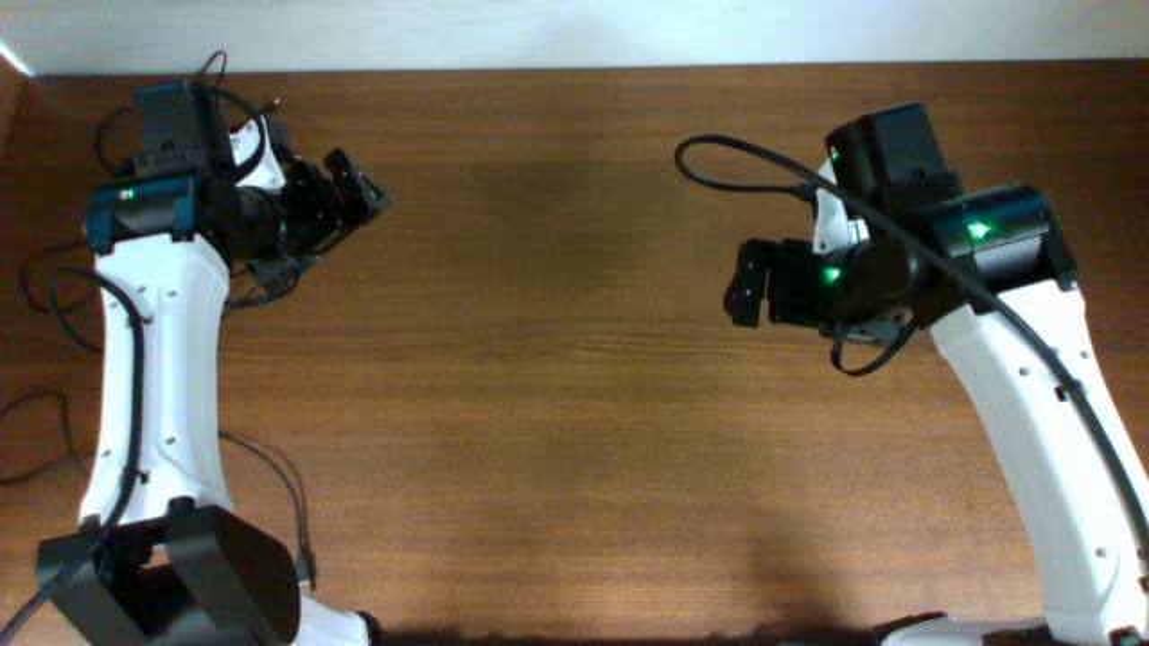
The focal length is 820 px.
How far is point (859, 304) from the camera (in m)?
0.56
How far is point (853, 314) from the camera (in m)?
0.58
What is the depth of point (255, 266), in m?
0.70
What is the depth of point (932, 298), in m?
0.46
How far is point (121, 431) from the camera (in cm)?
44.2
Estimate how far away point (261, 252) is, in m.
0.64
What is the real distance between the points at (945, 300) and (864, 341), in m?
0.19
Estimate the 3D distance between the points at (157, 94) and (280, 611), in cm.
35.8
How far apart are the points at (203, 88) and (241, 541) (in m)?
0.34
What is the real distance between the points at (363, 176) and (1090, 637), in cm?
61.4
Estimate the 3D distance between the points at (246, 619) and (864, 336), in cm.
46.0
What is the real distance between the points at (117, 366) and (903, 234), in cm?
44.7
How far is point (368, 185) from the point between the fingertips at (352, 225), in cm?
5.9
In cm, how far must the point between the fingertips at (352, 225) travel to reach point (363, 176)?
7.0
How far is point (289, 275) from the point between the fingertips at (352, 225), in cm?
7.8
